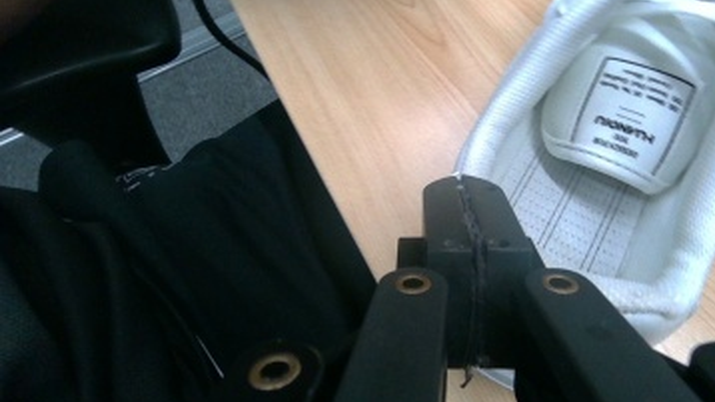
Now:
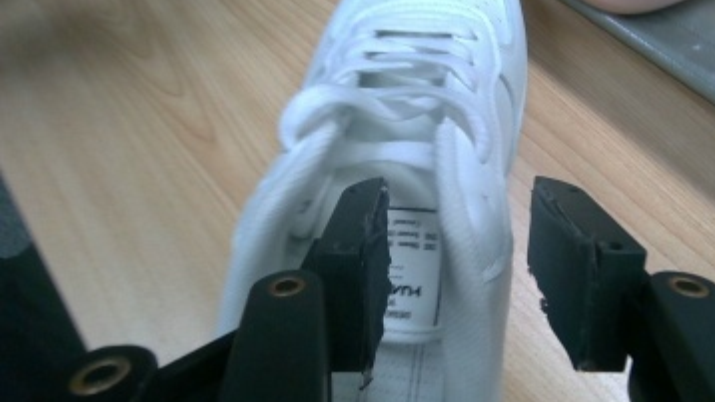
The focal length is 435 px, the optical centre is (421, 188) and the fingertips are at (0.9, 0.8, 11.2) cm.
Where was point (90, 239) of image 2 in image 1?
[332, 107]
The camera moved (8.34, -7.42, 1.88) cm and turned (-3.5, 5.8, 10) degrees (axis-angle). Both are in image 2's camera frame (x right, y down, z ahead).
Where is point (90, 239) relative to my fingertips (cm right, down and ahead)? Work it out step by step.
Same point in image 1: (332, 107)
Lens distortion: small
Corrected for the turn = (332, 107) rotated by (3.5, -5.8, -10) degrees = (268, 98)
Parallax in x = 268 - 90 = 178 px
Pixels from centre = 268 - 421 = -153 px
Depth = (focal length * move right - pixels from centre * move ahead) / parallax = (435 * 8.34 - (-153) * 1.88) / 178 = (3627.9 - (-287.64)) / 178 = 3915.54 / 178 = 22.0 cm
Right of the camera ≈ -16.9 cm
Down from the camera ≈ 2.6 cm
From the fingertips = (right, down, depth) - fingertips = (-16.9, 2.6, 22.0) - (0.9, 0.8, 11.2) = (-17.8, 1.8, 10.8) cm
Between the fingers? no
